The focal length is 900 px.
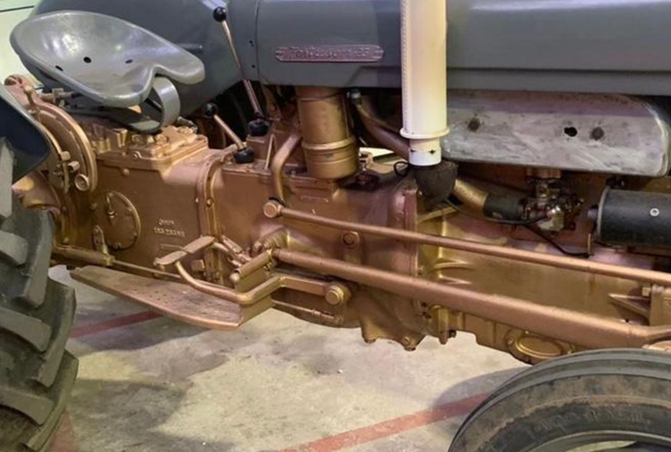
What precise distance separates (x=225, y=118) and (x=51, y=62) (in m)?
0.66

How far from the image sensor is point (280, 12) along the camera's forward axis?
1.69 metres

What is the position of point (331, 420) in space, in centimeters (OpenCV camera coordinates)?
(-1, 50, 229)

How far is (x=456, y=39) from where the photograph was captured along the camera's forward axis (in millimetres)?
1485

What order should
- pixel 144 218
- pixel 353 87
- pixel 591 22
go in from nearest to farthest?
pixel 591 22
pixel 353 87
pixel 144 218

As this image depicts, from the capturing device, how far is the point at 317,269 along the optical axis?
6.15 feet

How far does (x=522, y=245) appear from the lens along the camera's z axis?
5.55 ft

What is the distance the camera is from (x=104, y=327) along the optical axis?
2.93m

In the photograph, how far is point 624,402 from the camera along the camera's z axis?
1211mm

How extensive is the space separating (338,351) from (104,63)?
1.07 metres

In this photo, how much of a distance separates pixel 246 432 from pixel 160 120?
81cm

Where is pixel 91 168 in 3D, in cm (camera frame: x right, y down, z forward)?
(-62, -15, 222)

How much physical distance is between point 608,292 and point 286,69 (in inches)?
27.6

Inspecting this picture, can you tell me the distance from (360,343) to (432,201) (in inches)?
43.6

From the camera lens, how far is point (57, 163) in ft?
7.41

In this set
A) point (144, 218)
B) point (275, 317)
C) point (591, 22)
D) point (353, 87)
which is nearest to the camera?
point (591, 22)

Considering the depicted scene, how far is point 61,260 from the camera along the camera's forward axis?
7.91 feet

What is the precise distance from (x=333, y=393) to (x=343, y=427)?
0.18 metres

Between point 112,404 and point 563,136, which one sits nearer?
point 563,136

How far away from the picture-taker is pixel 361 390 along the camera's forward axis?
2.44 metres

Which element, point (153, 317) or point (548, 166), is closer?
point (548, 166)

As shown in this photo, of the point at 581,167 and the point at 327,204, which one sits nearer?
the point at 581,167

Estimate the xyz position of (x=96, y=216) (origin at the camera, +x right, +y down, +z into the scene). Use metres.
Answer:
(-0.63, -0.02, 2.31)
